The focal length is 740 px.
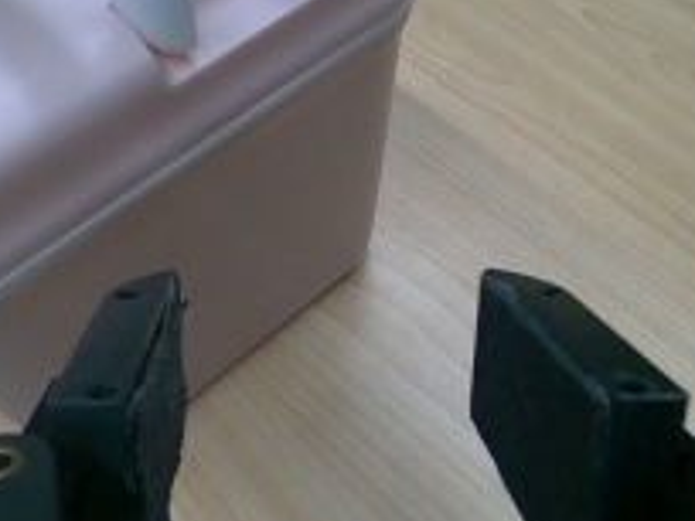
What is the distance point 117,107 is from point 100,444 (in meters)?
0.089

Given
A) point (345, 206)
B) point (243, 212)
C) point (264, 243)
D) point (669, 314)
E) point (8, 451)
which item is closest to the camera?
point (8, 451)

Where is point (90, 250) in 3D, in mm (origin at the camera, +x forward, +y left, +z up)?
(152, 55, 2)

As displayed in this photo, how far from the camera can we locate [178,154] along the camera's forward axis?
0.156 m

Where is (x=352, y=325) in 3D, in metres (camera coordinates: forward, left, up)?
(0.282, -0.001, -0.025)

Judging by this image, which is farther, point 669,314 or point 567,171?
point 567,171

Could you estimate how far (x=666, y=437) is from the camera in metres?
0.074

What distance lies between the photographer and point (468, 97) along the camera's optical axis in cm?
34.3

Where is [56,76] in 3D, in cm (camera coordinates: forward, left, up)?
(13.6, 5.5, 3.5)

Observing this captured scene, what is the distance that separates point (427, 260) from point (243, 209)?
12.1 centimetres

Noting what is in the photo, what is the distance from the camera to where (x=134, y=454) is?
0.071 meters

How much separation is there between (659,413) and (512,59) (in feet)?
1.003

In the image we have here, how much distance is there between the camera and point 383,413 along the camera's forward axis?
26.5 cm

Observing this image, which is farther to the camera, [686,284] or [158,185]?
[686,284]

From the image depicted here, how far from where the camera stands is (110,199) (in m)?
0.149

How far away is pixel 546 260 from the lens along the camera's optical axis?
0.986 feet

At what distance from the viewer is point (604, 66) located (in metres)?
0.355

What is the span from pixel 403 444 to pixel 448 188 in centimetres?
11.2

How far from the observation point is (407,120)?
0.335m

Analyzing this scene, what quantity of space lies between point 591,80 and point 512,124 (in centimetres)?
4.6

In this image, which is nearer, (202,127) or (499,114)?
(202,127)

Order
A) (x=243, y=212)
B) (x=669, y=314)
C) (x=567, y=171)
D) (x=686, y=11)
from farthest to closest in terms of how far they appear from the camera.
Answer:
(x=686, y=11) > (x=567, y=171) > (x=669, y=314) > (x=243, y=212)

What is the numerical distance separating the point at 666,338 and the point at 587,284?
3.3 cm
